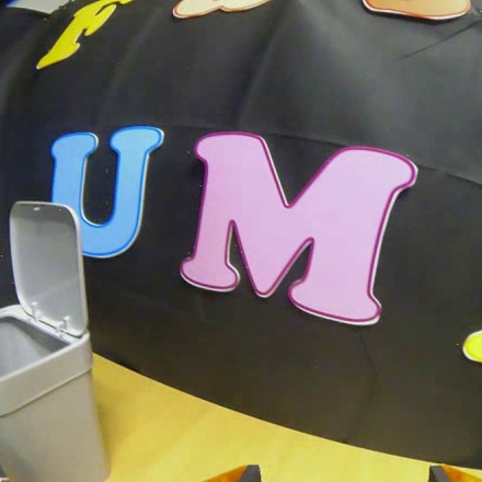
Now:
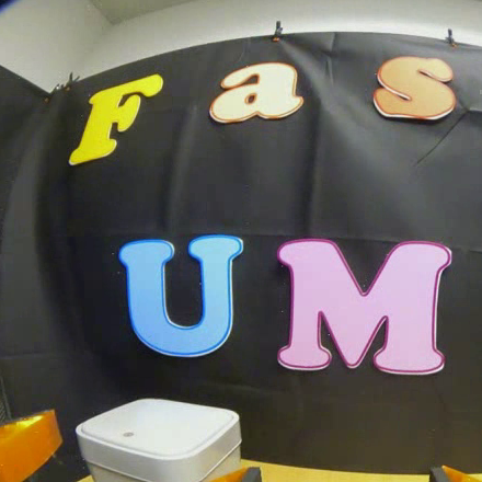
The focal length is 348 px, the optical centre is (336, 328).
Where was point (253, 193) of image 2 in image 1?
[188, 82]
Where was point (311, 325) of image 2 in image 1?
[220, 236]
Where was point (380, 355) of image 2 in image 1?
[298, 287]
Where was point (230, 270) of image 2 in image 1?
[146, 163]
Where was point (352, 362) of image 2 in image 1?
[263, 289]
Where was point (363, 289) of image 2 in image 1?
[288, 199]
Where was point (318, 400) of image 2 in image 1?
[221, 329]
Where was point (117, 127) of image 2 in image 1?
[85, 32]
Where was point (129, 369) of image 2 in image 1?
hidden
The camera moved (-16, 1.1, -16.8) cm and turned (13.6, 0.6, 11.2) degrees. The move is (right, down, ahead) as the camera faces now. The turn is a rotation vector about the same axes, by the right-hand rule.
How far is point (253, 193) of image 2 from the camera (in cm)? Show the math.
In image 1: (188, 82)
Lens distortion: too large to triangulate
Estimated depth ≈ 67.7 cm
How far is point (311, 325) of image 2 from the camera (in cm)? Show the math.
In image 1: (220, 236)
Lens distortion: too large to triangulate
Estimated depth ≈ 71.8 cm
